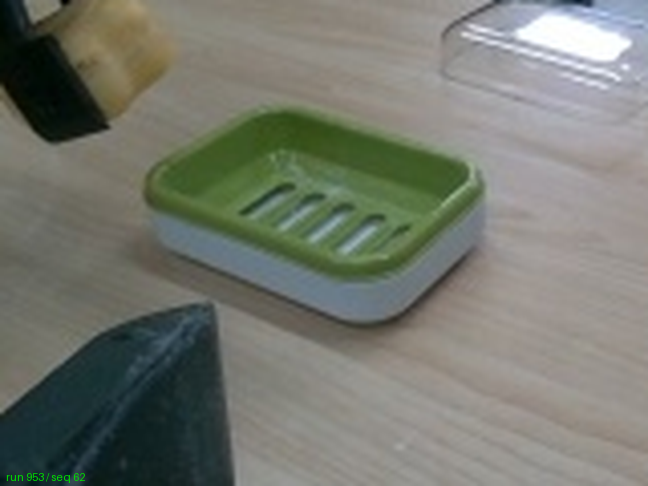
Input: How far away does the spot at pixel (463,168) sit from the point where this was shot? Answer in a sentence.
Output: It's roughly 38 centimeters from the lens.
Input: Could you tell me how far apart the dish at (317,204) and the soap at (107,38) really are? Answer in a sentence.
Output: I'd say 11 centimeters.
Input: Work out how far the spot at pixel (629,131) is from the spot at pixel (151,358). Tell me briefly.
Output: About 43 centimeters, straight-line.
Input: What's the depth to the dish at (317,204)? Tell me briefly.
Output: 42 centimeters.
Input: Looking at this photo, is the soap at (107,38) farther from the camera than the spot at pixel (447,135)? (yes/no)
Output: no
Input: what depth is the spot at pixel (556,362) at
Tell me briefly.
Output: Roughly 33 centimeters.
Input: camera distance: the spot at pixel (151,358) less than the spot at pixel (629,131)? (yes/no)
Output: yes
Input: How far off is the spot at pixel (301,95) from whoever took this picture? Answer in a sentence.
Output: It's 54 centimeters away.
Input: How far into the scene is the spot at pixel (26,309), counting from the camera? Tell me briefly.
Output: Close to 39 centimeters.
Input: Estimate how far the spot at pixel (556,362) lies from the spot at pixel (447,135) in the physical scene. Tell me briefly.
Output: Best guess: 19 centimeters.
